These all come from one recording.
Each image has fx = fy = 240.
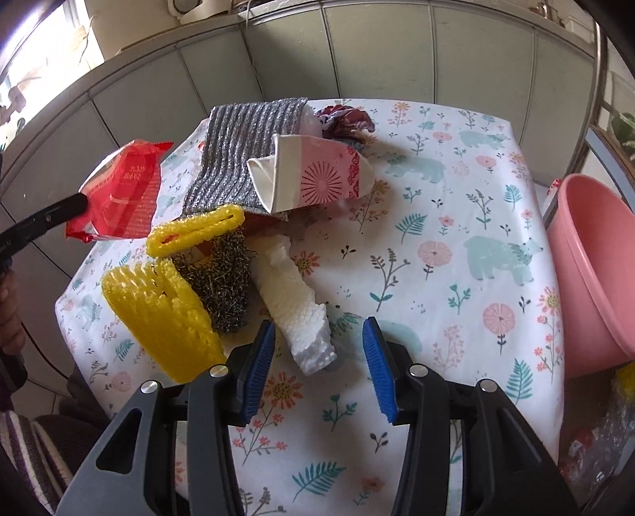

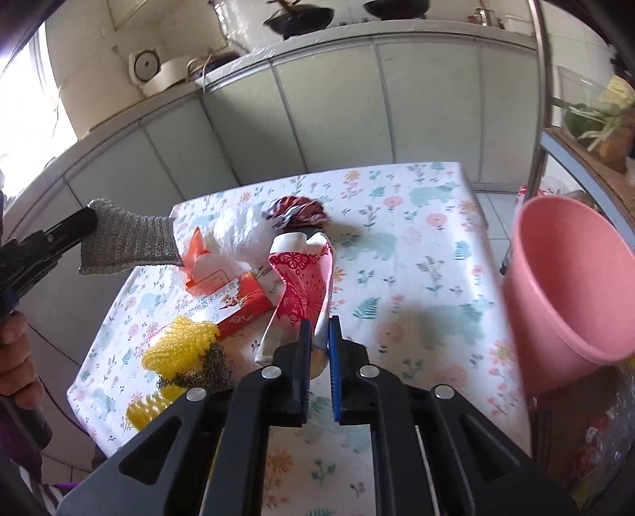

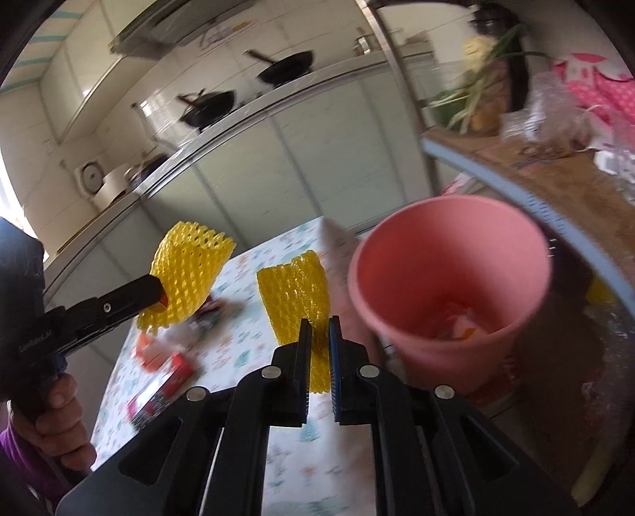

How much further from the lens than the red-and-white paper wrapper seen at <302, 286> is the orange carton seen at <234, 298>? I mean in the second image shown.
7.2 centimetres
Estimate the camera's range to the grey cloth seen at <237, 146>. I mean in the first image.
17.4 centimetres
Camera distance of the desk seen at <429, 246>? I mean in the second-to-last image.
22.3 centimetres
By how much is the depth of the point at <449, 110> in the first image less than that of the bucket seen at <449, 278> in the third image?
12.5 centimetres
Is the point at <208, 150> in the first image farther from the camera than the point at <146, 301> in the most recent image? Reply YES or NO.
YES
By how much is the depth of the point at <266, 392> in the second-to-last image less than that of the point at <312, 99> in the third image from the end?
85.0 centimetres
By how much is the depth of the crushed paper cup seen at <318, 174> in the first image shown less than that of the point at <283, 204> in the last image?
92.9 centimetres
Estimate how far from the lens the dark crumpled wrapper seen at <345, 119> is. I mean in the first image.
19.6 centimetres
